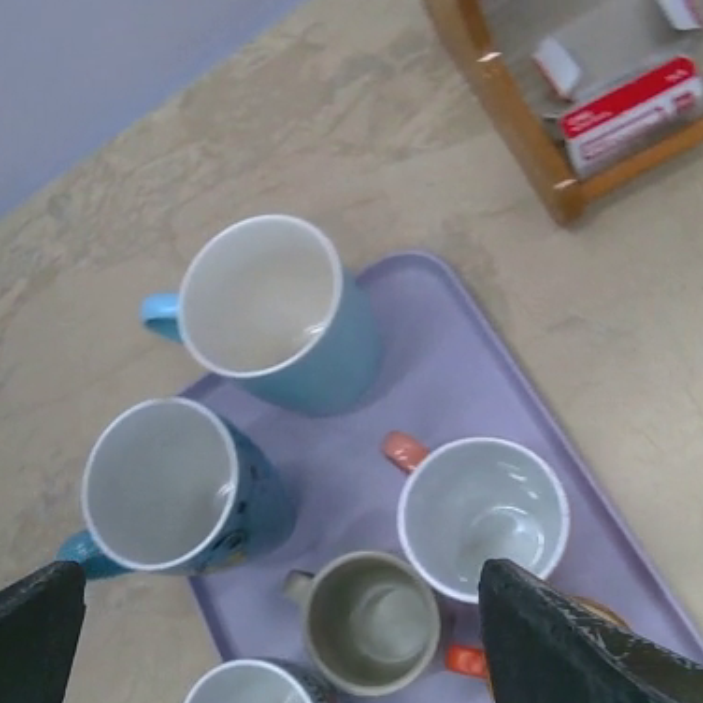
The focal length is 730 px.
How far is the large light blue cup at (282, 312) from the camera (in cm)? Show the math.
Physical size: about 11.8 cm
Opposite edges: (199, 252), (375, 379)
Apparent size = sqrt((375 - 199)^2 + (379 - 252)^2) = 217 px
Distance = focal length * physical size / apparent size = 730 * 11.8 / 217 = 39.7 cm
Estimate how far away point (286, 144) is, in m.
0.488
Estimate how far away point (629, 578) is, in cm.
35.2
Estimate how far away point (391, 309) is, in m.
0.429
